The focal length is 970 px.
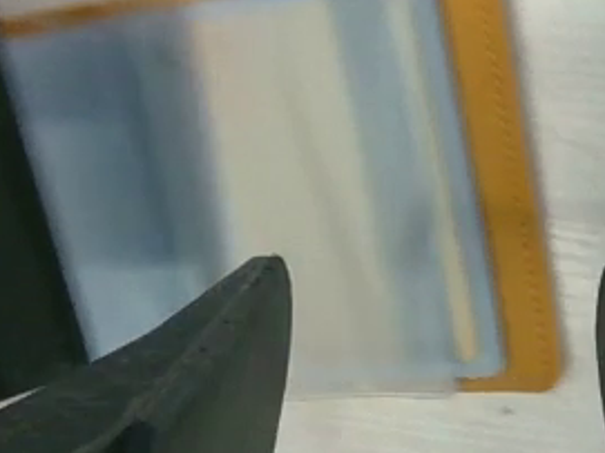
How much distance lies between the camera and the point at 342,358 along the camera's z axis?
242mm

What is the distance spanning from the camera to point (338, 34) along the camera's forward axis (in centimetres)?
21.8

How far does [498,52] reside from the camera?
0.20m

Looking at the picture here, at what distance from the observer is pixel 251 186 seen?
24.0 cm

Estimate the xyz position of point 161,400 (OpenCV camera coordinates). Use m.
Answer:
(-0.012, 0.016, 0.093)

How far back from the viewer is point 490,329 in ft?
0.72

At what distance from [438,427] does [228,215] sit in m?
0.07

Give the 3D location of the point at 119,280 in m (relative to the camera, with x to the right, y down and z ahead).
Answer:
(-0.046, 0.014, 0.266)

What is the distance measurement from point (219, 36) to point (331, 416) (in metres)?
0.10

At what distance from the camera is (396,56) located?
213mm

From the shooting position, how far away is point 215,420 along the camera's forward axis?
109 millimetres

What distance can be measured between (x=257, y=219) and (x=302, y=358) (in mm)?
37

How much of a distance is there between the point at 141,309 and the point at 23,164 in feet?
0.27

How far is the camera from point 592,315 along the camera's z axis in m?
0.21

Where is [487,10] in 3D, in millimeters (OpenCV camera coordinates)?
(40, -46, 200)

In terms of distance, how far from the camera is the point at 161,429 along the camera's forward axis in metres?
0.09

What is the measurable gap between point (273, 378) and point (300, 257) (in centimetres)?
9.7
